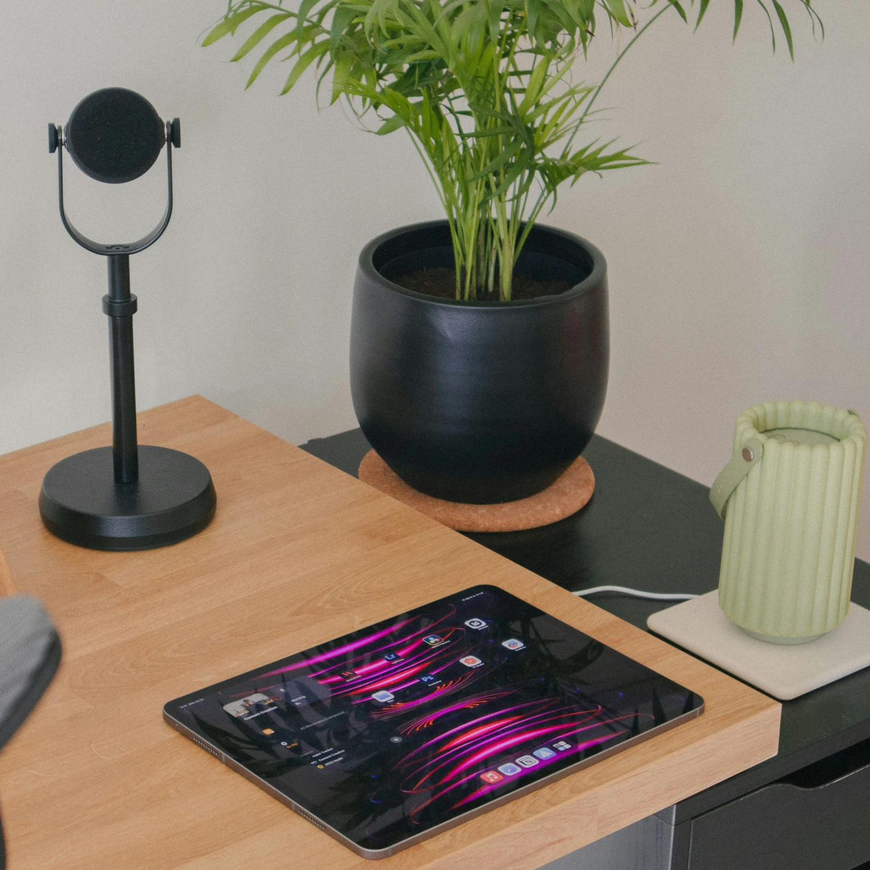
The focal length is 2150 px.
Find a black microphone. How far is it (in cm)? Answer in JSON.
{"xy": [122, 469], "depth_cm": 164.3}
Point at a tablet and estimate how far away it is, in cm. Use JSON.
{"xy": [430, 716], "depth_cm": 137.0}
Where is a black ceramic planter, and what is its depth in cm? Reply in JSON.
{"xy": [480, 368], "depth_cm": 163.1}
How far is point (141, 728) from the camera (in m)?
1.372
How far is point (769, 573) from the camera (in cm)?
149.3
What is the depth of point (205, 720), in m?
1.367
